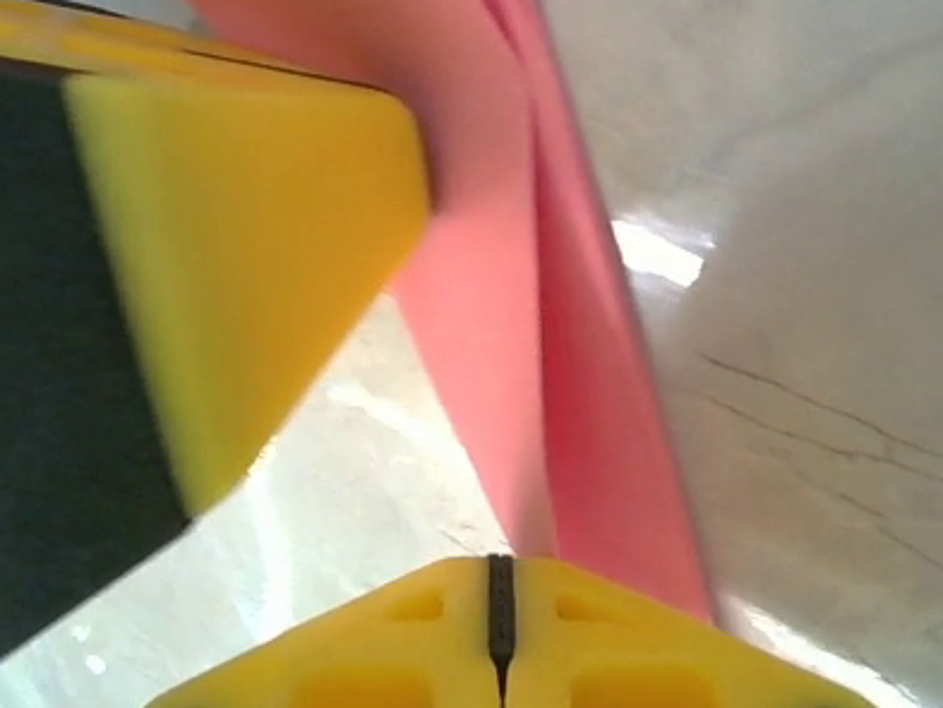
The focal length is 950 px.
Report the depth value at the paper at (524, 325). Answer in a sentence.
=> The distance from the camera to the paper at (524, 325) is 3.8 inches.
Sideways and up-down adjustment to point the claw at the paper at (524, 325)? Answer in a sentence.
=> The lateral and vertical move bringing the gripper in line with the paper at (524, 325) is 0.1 inches right and 0.9 inches up.
